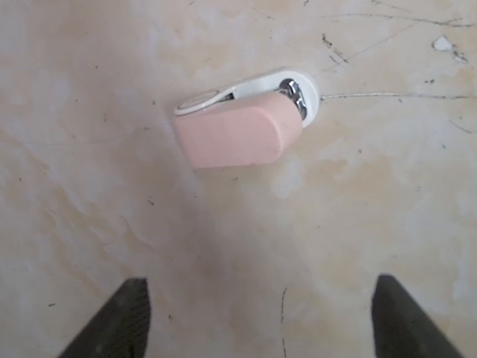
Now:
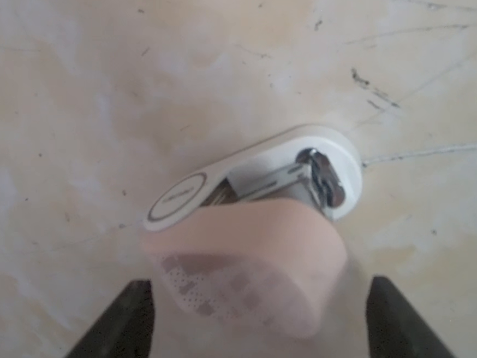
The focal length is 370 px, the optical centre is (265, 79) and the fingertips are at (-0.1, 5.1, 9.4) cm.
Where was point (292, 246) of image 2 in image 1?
[276, 106]
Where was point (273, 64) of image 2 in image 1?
[274, 23]
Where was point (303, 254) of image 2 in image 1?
[280, 112]
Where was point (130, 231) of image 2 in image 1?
[152, 132]
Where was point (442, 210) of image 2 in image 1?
[366, 135]
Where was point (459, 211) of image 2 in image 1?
[376, 137]
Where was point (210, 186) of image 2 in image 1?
[221, 94]
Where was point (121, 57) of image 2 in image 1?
[173, 4]
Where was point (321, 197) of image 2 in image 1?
[294, 101]
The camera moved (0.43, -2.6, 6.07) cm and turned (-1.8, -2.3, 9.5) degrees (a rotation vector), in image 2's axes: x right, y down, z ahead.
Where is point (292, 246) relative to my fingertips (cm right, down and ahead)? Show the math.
Match in image 1: (276, 106)
Lens distortion: small
Without the rotation = (276, 106) rotated by (1.8, 2.3, -9.5) degrees = (294, 91)
Parallax in y = 91 − 246 = -155 px
Pixels from centre = 91 − 79 = 12 px
Depth = (focal length × move down − pixels from centre × move ahead) ÷ parallax = (370 × (-2.6) − 12 × 6.07) ÷ (-155) = (-962 − 72.84) ÷ (-155) = -1034.84 ÷ (-155) = 6.7 cm
Right of the camera ≈ 0.5 cm
Down from the camera ≈ 2.8 cm
Offset = (right, down, depth) − fingertips = (0.5, 2.8, 6.7) − (-0.1, 5.1, 9.4) = (0.6, -2.3, -2.7) cm
Would the fingertips close on that exact spot? no
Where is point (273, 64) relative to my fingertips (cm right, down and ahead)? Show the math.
Match in image 1: (274, 23)
Lens distortion: small, but non-square pixels can throw off triangulation
Estimated depth ≈ 10.9 cm
Right of the camera = (x − centre x) × depth ÷ focal length = (273 − 265) × 10.9 ÷ 370 = 0.2 cm
Down from the camera = (y − centre y) × depth ÷ focal length = (64 − 79) × 10.9 ÷ 370 = -0.4 cm
Offset = (right, down, depth) − fingertips = (0.2, -0.4, 10.9) − (-0.1, 5.1, 9.4) = (0.3, -5.5, 1.5) cm
Would the fingertips close on that exact spot? no
